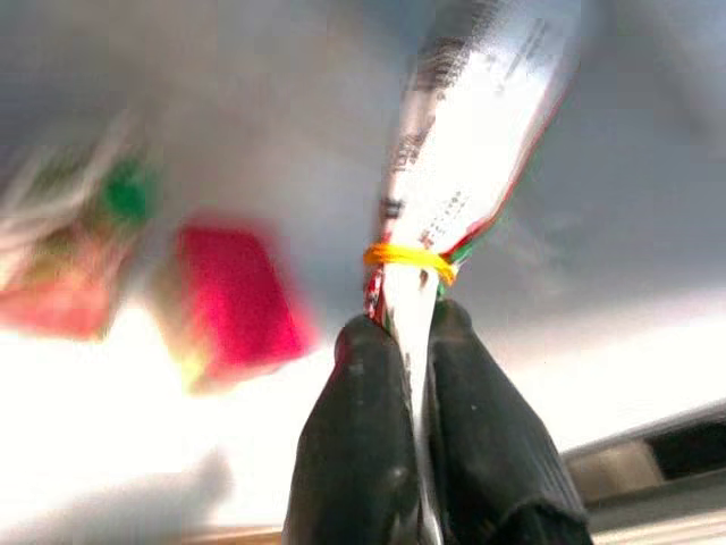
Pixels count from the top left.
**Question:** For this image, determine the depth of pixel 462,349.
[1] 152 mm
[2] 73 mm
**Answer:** 2

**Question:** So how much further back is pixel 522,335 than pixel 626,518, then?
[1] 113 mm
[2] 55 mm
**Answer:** 2

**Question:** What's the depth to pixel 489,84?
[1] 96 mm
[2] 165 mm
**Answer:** 1

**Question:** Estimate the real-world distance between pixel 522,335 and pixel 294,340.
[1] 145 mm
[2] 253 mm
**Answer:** 1

